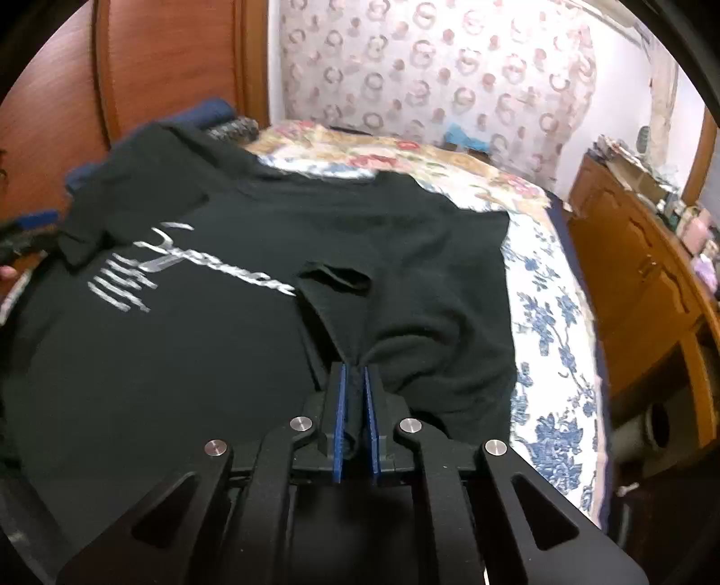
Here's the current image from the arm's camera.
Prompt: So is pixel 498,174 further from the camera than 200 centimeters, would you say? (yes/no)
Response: No

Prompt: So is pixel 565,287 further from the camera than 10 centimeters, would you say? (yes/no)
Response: Yes

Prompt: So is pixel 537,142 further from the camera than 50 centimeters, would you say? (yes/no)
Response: Yes

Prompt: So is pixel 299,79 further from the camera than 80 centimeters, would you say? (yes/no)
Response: Yes

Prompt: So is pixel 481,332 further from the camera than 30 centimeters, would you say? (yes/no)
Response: No

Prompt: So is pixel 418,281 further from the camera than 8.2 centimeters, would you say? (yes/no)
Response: Yes

